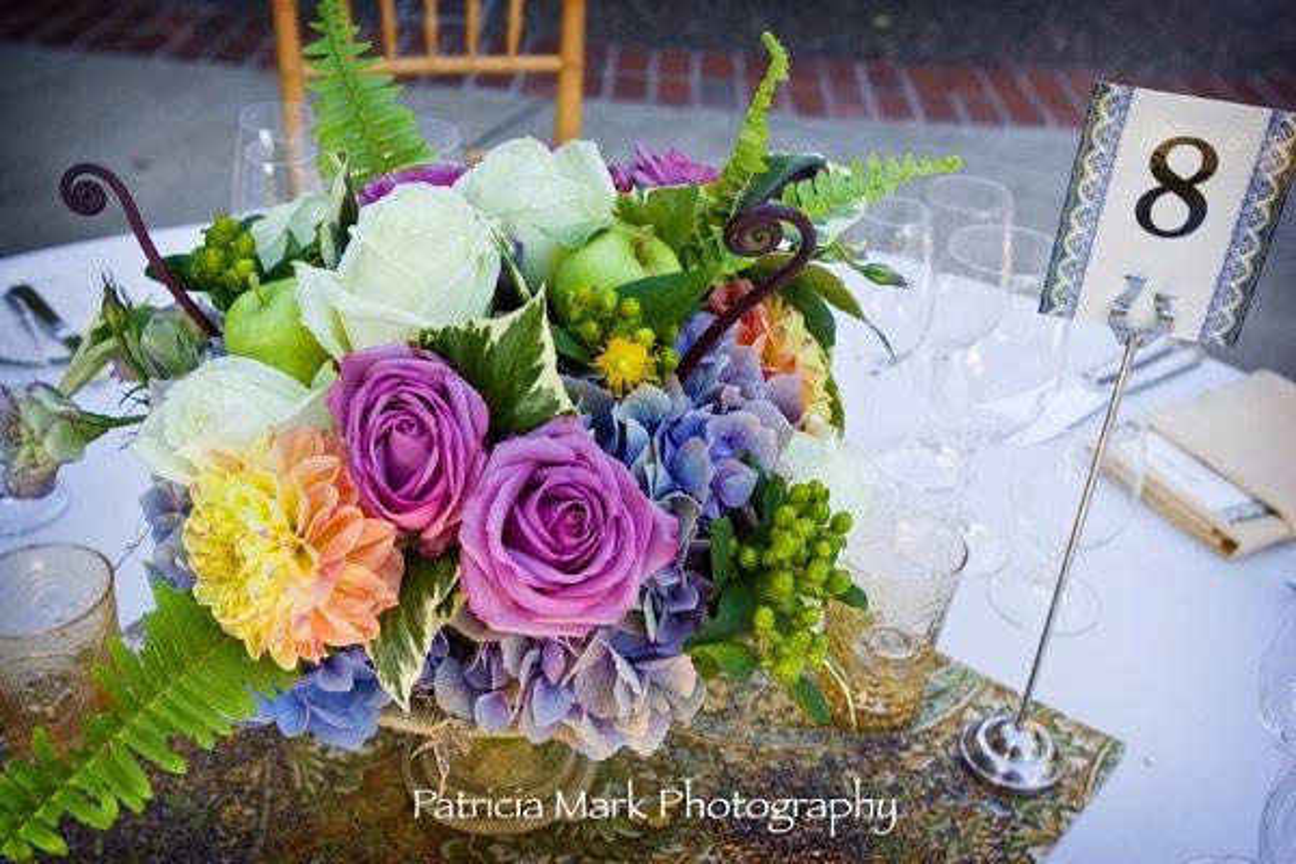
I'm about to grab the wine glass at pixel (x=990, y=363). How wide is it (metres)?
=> About 0.076 m.
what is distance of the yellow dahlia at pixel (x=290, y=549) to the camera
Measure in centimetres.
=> 68.3 cm.
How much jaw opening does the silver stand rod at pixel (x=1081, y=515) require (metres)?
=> Looks like 0.004 m.
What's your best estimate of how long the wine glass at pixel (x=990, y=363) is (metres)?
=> About 0.183 m.
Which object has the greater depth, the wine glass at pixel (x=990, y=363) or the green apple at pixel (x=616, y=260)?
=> The wine glass is farther.
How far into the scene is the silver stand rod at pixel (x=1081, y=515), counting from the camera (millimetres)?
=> Looks like 866 mm.
